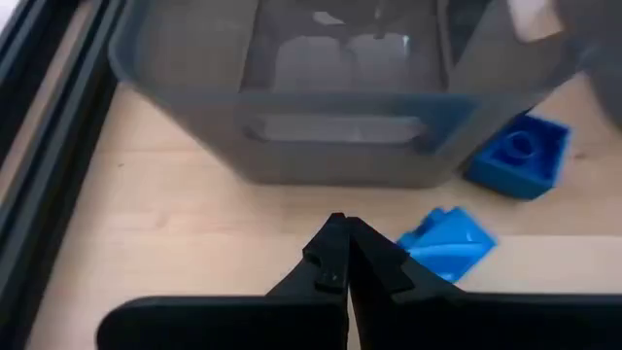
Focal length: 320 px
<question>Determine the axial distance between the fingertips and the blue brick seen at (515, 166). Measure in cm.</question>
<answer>3.7 cm</answer>
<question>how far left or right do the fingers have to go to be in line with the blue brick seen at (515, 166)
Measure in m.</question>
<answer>right 0.080 m</answer>
